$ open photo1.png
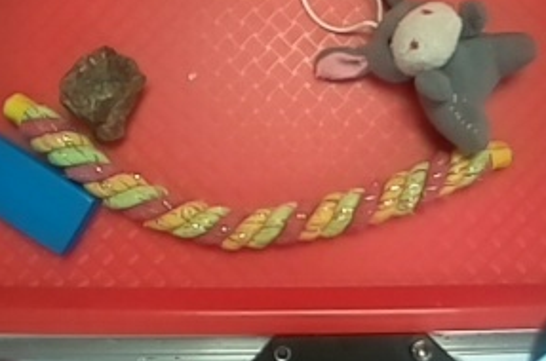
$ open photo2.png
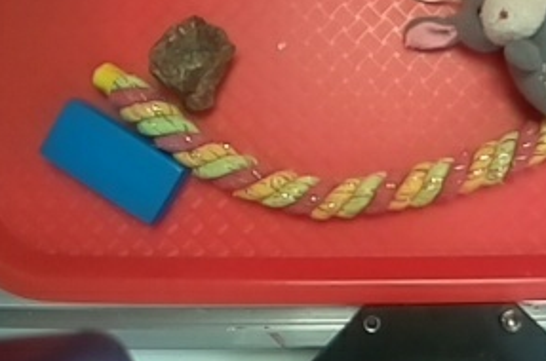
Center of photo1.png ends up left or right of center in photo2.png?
right
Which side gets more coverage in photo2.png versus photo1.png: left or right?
left
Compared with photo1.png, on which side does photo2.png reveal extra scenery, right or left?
left
